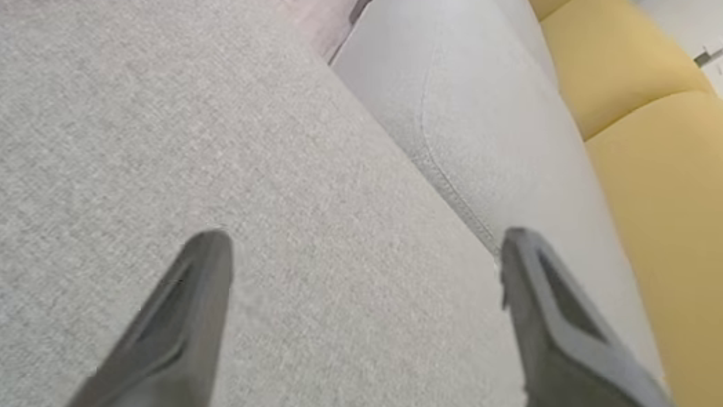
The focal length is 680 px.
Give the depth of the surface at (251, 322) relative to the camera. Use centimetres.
approx. 23.4 cm
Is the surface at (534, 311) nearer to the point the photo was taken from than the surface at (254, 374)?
yes
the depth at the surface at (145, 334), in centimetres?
approx. 8.3 cm
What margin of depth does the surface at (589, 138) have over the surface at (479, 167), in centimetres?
approx. 105.5 cm
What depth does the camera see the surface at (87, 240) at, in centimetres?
approx. 19.9 cm
